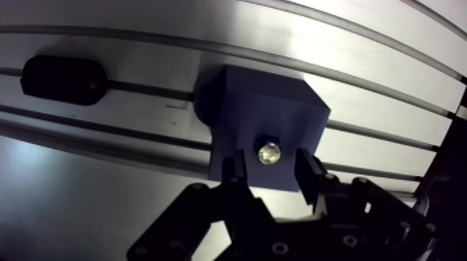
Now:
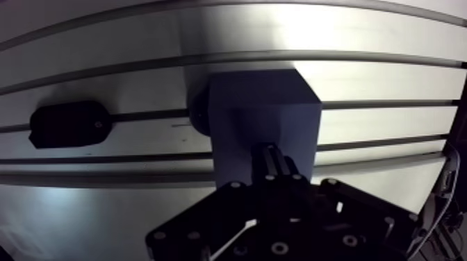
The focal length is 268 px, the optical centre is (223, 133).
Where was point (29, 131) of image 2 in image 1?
[19, 77]
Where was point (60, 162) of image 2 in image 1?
[41, 118]
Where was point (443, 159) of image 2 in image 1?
[413, 200]
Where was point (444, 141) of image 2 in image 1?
[417, 183]
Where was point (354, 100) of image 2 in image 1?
[344, 123]
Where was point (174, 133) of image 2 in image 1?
[166, 114]
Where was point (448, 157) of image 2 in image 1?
[418, 200]
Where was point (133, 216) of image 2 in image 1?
[100, 192]
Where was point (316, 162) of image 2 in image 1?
hidden
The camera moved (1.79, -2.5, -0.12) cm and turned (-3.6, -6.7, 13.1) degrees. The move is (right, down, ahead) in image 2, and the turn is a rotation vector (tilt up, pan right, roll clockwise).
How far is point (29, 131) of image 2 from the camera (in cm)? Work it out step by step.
In image 1: (19, 77)
Lens distortion: too large to triangulate
Depth by eye ≈ 25.5 cm
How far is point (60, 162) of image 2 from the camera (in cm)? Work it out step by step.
In image 1: (41, 118)
Lens distortion: too large to triangulate
Depth by eye ≈ 28.0 cm
